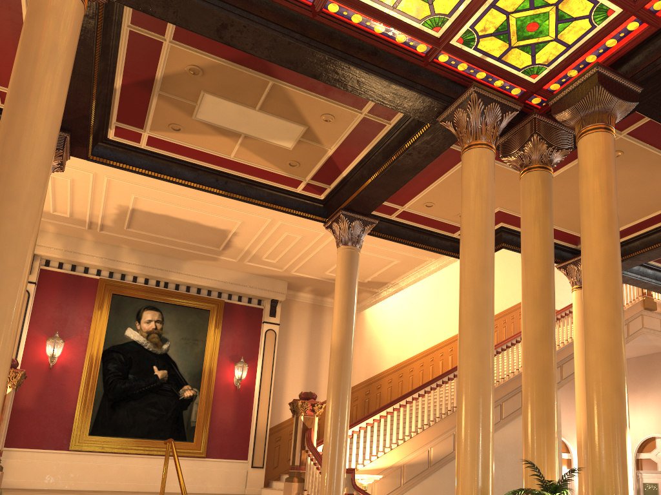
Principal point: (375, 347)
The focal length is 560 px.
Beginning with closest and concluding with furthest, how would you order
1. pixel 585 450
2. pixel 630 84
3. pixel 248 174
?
pixel 630 84 < pixel 248 174 < pixel 585 450

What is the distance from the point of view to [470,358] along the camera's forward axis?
5.32m

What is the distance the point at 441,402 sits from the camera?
1286cm

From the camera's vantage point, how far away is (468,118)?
5882 millimetres

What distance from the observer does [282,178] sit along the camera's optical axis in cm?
827

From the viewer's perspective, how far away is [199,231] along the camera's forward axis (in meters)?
10.5

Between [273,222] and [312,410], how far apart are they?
346cm

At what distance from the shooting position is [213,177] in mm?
8152

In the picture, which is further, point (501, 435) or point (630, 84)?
point (501, 435)

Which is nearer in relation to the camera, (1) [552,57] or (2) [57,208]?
(1) [552,57]

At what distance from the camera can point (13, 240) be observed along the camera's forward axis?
11.9 ft

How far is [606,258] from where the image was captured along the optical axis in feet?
17.0

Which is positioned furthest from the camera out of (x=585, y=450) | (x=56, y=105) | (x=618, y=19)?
(x=585, y=450)

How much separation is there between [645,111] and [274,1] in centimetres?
400

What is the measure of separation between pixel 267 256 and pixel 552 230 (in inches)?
269

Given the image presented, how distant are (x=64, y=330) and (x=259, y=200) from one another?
17.3 feet

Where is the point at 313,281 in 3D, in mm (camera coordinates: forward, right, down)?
(12912, -1432, -1506)

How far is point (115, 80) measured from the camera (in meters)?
6.34

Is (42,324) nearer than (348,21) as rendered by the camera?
No

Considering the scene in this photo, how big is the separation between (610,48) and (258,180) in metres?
4.92

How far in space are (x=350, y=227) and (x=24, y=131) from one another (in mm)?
5213

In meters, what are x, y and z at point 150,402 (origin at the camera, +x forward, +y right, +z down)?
(11.42, -4.54, 1.12)

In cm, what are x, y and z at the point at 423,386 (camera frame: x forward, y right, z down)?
(1038, 91, 72)
